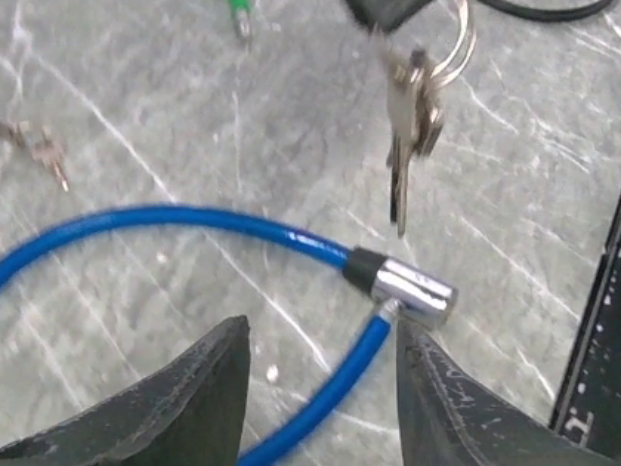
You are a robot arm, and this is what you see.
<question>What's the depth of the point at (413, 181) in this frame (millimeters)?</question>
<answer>I'd estimate 405 millimeters.</answer>
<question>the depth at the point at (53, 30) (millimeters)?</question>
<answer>The depth is 487 millimeters.</answer>
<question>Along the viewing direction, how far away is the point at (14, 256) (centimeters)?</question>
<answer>The point at (14, 256) sits about 35.1 centimeters away.</answer>
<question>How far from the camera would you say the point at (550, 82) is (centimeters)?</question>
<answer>About 47.3 centimeters.</answer>
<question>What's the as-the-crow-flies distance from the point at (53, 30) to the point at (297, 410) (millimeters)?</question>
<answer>It comes to 347 millimeters.</answer>
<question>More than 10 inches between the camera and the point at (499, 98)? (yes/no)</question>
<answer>yes</answer>
